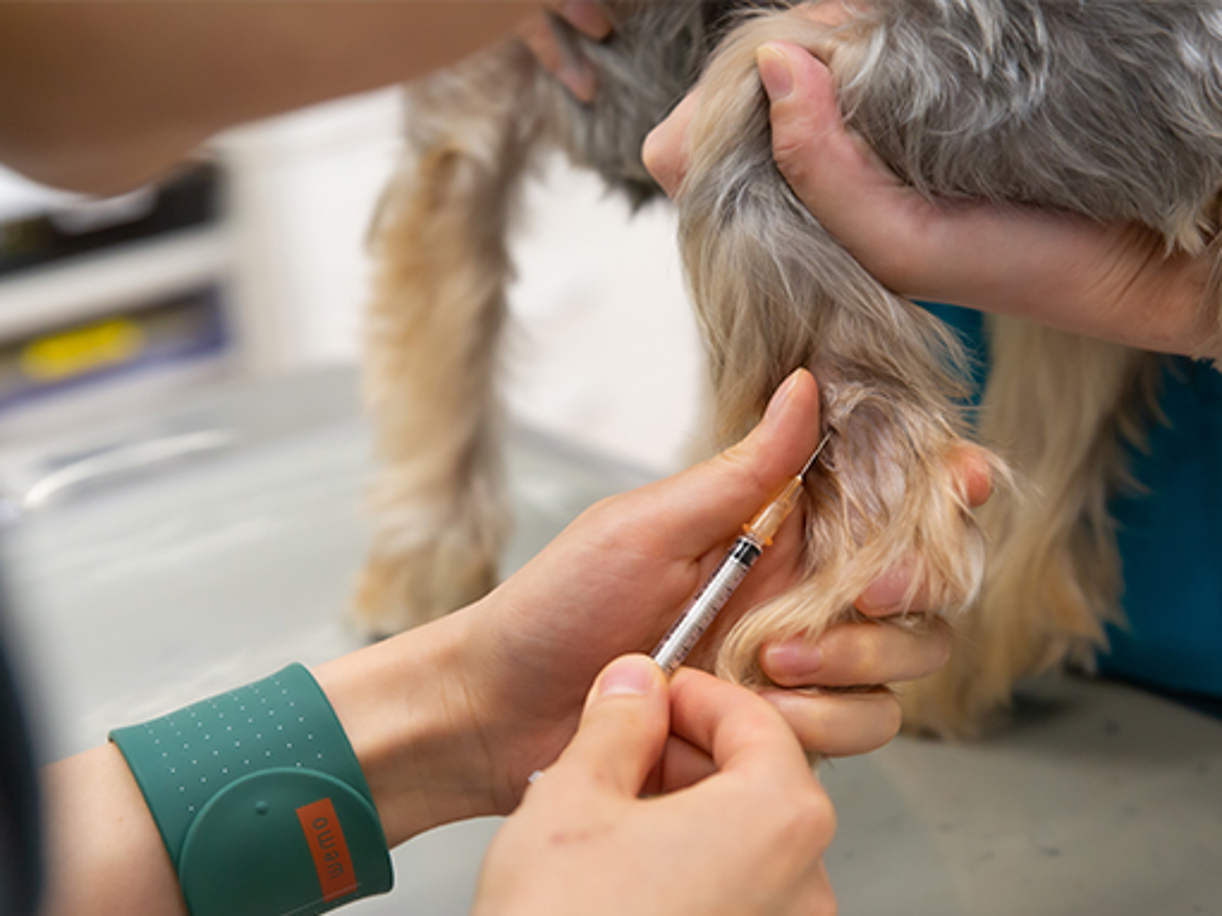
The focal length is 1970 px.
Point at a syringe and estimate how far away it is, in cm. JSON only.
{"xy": [730, 572], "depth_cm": 48.3}
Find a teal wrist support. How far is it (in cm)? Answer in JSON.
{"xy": [259, 809], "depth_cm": 49.6}
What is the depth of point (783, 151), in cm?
45.7
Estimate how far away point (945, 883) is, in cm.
54.4
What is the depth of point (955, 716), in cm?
62.0
